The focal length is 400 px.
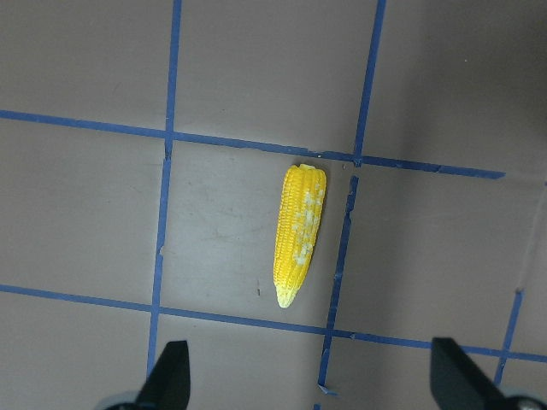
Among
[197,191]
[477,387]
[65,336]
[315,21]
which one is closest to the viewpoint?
[477,387]

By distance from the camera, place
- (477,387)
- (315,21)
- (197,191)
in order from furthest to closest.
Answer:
(197,191), (315,21), (477,387)

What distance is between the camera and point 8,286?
0.547 metres

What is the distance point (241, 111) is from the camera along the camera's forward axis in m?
0.492

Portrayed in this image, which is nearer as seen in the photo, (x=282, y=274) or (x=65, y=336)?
(x=282, y=274)

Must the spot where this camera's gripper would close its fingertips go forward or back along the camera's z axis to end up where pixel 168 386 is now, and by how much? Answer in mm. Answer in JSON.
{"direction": "back", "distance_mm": 40}

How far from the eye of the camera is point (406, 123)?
1.598 ft

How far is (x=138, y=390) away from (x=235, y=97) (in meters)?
0.435

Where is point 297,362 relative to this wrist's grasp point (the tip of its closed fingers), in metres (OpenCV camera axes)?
(0.017, 0.160, 0.393)

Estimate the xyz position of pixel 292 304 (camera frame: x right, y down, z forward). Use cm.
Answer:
(2.3, 13.3, 53.8)

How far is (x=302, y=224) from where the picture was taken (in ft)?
1.533

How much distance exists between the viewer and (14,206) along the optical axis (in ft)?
1.725

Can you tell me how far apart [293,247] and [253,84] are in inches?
8.03

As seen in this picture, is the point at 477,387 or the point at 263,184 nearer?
the point at 477,387

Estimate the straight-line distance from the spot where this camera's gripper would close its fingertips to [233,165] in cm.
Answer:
36.8

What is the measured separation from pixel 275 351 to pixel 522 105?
447 mm

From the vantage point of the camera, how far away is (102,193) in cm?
51.8

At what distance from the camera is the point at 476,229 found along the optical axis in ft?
1.668

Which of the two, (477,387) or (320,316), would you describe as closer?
(477,387)

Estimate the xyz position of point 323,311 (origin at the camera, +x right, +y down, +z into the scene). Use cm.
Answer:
(6.5, 14.2, 53.8)

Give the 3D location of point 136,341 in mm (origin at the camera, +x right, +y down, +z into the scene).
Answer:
(-196, 189, 556)

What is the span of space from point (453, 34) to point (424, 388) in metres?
0.465

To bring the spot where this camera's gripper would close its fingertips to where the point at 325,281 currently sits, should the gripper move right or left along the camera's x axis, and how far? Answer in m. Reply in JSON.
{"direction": "right", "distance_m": 0.054}

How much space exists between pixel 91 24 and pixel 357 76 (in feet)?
1.076

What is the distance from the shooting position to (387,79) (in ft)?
1.568

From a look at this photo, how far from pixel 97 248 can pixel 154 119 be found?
0.191 metres

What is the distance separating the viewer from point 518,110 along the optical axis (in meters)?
0.479
